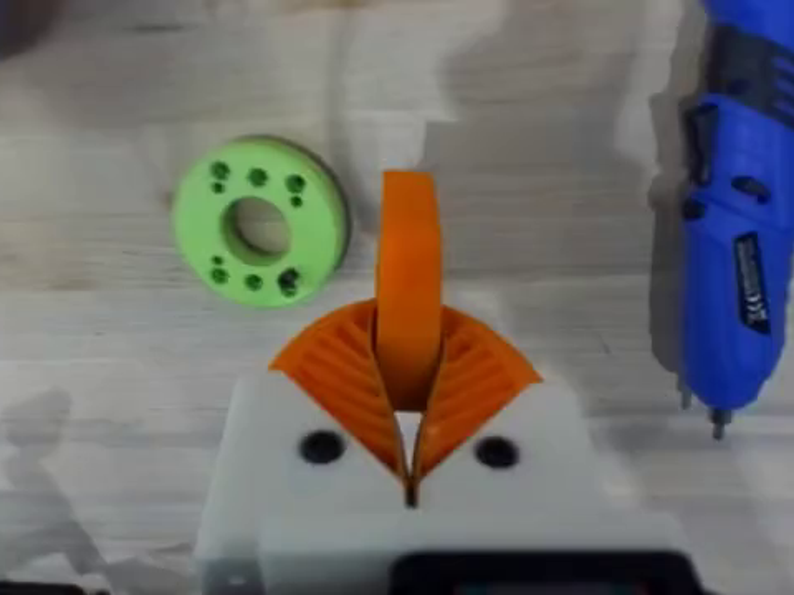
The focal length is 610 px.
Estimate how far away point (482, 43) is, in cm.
28.3
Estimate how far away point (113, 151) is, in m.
0.324
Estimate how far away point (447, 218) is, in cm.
32.0
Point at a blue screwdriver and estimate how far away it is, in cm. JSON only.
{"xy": [753, 123], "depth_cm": 25.1}
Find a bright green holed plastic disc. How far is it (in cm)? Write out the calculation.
Location: (260, 167)
Endpoints: (174, 223), (346, 223)
Size in pixels = 346 - 174 = 172 px
True size ≈ 9.1 cm
Distance = focal length * true size / size in pixels = 610 * 9.1 / 172 = 32.3 cm
